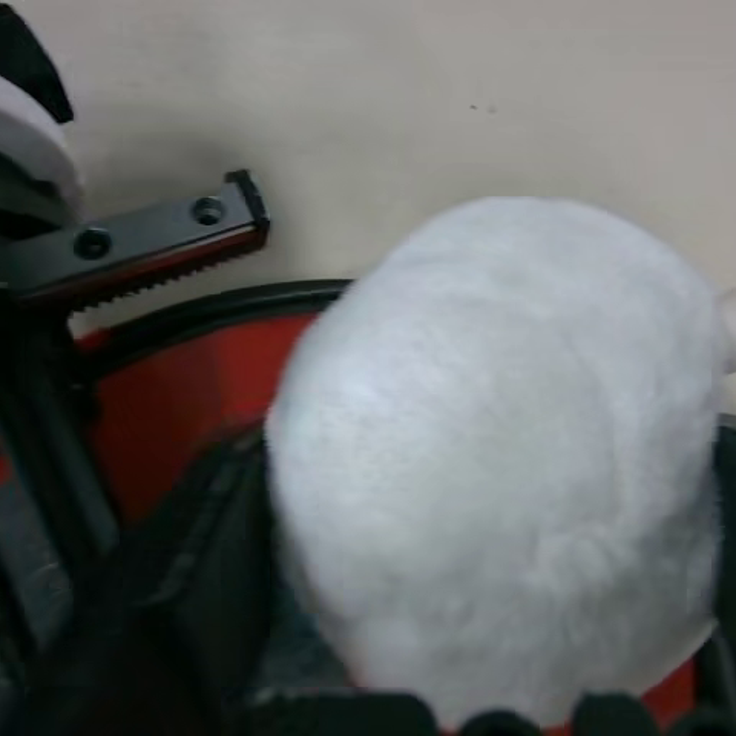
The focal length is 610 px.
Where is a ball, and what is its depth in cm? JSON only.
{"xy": [509, 446], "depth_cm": 7.1}
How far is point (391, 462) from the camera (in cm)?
7.0
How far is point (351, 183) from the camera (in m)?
0.185
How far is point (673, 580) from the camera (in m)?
0.080
